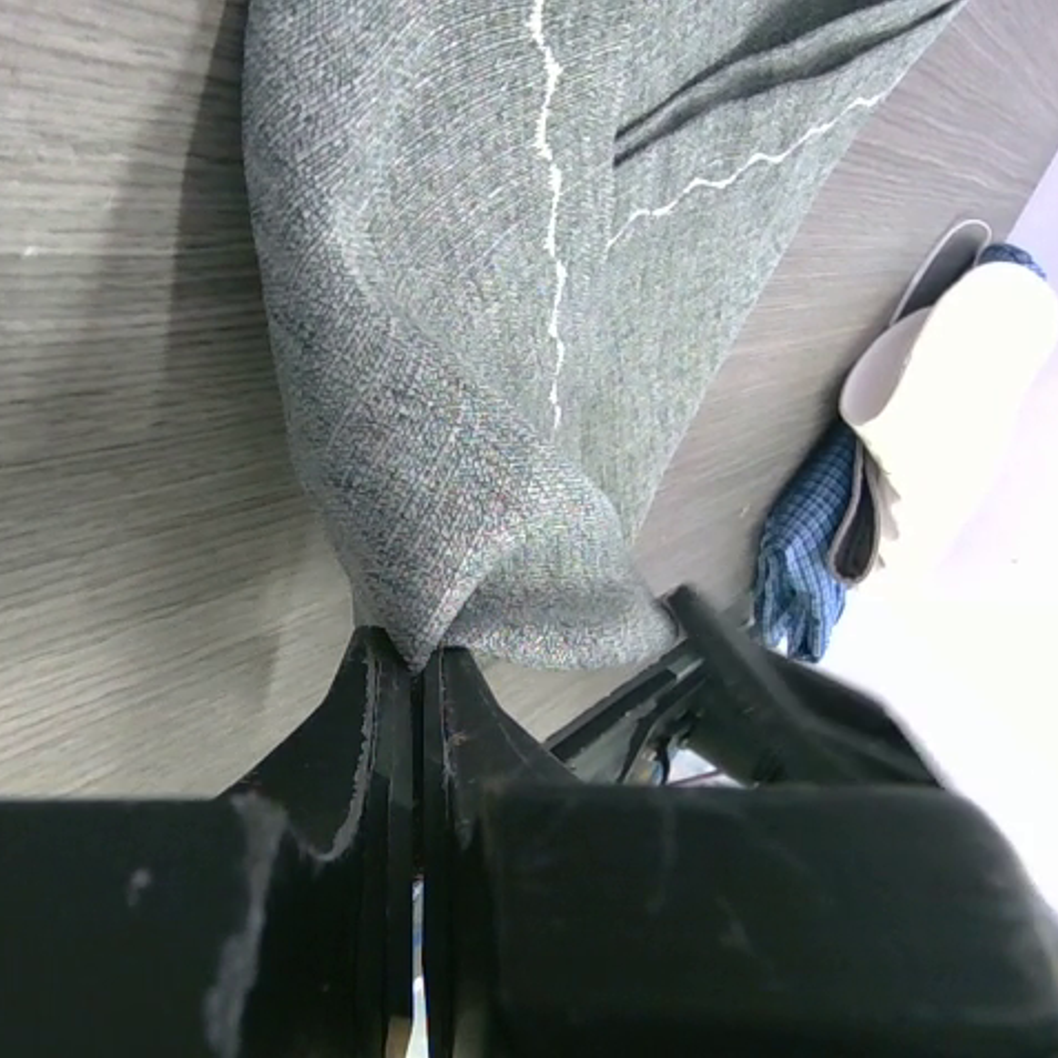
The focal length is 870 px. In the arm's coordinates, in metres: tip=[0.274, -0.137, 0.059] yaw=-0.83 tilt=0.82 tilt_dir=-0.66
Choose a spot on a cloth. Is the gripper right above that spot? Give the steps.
Cloth: at (531, 207)
Going straight down, the gripper lands at: (235, 511)
Error right in the picture ≈ 0.080 m
Error up in the picture ≈ 0.040 m
Picture right, in the arm's axes = (cos(yaw), sin(yaw)) = (cos(-0.83), sin(-0.83)) = (0.675, -0.738)
Picture up, in the arm's axes = (-sin(yaw), cos(yaw)) = (0.738, 0.675)
Move = error right × picture right + error up × picture up = 0.080 × (0.675, -0.738) + 0.040 × (0.738, 0.675) = (0.084, -0.032) m
Target = tip + move = (0.274, -0.137) + (0.084, -0.032) = (0.358, -0.169) m
Length of the move = √(0.084² + (-0.032)²) = 0.090 m
Lined up (within 0.02 m)? 0.090 ≥ 0.02, so no
